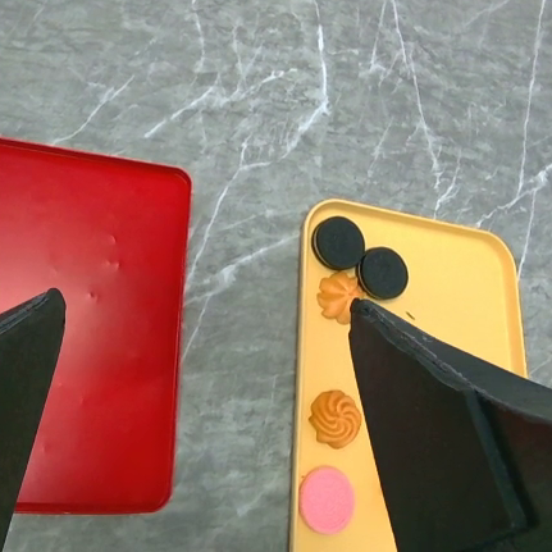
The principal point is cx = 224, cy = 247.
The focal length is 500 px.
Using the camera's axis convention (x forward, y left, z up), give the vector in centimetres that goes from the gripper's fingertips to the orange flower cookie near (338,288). (26.2, -9.9, -1.6)
